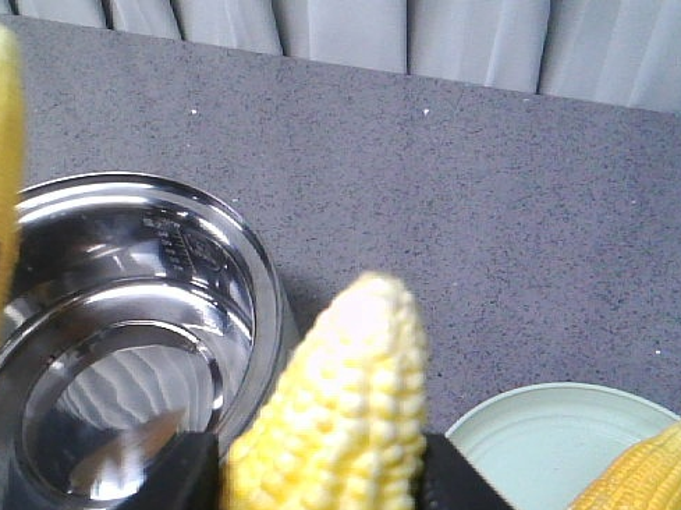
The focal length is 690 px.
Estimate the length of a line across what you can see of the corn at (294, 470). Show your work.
Real size ≈ 3.1 cm
Endpoints: (223, 467), (417, 477)
Size in pixels = sqrt((417 - 223)^2 + (477 - 467)^2) = 194 px
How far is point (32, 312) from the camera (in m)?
0.467
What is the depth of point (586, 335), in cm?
48.5
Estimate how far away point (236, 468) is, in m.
0.108
